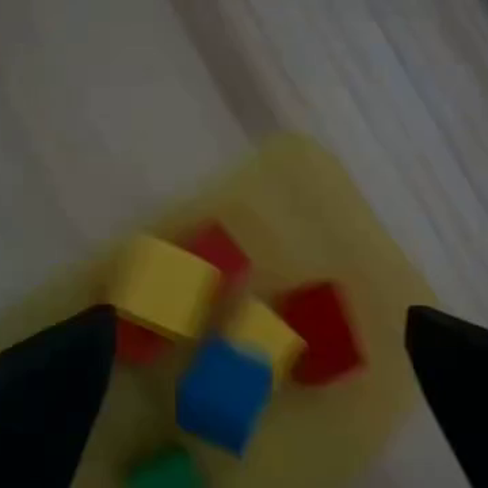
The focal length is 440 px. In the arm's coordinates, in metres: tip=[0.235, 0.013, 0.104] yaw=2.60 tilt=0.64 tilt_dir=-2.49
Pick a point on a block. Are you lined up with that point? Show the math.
Block: pixel (225, 384)
Where the gripper would land if lowered vertically: (202, 331)
Error right in the picture: about 0.012 m
Error up in the picture: about -0.021 m
Picture right, in the arm's axes = (cos(yaw), sin(yaw)) = (cos(2.60), sin(2.60)) = (-0.857, 0.516)
Picture up, in the arm's axes = (-sin(yaw), cos(yaw)) = (-0.516, -0.857)
Move = error right * picture right + error up * picture up = 0.012 * (-0.857, 0.516) + (-0.021) * (-0.516, -0.857) = (0.001, 0.024) m
Goal = tip + move = (0.235, 0.013) + (0.001, 0.024) = (0.236, 0.037) m
Distance to move = sqrt(0.001^2 + 0.024^2) = 0.024 m
Lined up (within 0.02 m)? 0.024 >= 0.02, so no
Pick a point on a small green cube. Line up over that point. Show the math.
Small green cube: pixel (166, 468)
Where the gripper would land if lowered vertically: (202, 331)
Error right in the picture: about -0.010 m
Error up in the picture: about -0.055 m
Picture right, in the arm's axes = (cos(yaw), sin(yaw)) = (cos(2.60), sin(2.60)) = (-0.857, 0.516)
Picture up, in the arm's axes = (-sin(yaw), cos(yaw)) = (-0.516, -0.857)
Move = error right * picture right + error up * picture up = -0.010 * (-0.857, 0.516) + (-0.055) * (-0.516, -0.857) = (0.037, 0.042) m
Goal = tip + move = (0.235, 0.013) + (0.037, 0.042) = (0.272, 0.055) m
Distance to move = sqrt(0.037^2 + 0.042^2) = 0.056 m
Lined up already (within 0.02 m)? 0.056 >= 0.02, so no
